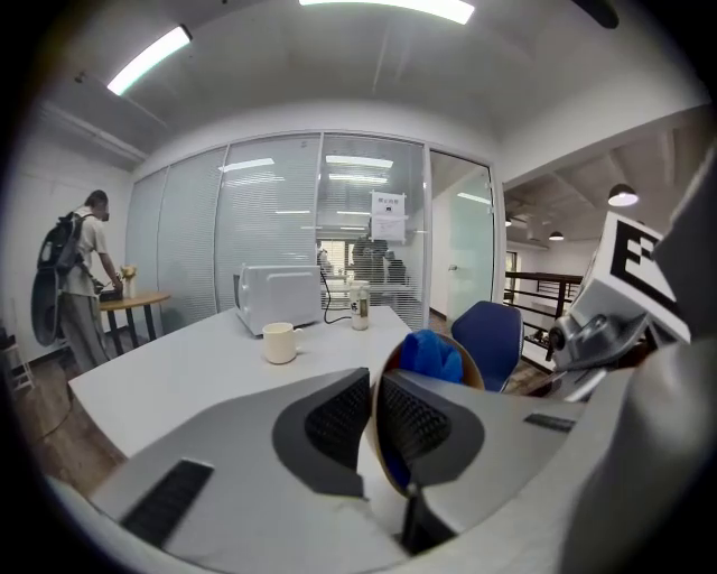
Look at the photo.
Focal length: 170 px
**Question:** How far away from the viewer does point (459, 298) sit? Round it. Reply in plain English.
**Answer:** In camera coordinates, point (459, 298) has a depth of 226 cm.

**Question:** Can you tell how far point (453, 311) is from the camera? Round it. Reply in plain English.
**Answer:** From where the picture was taken, point (453, 311) is about 236 cm away.

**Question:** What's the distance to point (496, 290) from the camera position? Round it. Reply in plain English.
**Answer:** The z-distance from the camera to point (496, 290) is 175 cm.

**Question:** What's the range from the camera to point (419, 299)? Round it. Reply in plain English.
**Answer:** The depth of point (419, 299) is 164 cm.

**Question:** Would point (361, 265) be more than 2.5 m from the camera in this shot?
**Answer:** no

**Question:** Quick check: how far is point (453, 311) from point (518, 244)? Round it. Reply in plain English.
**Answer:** Measured point to point, point (453, 311) and point (518, 244) are 273 cm apart.

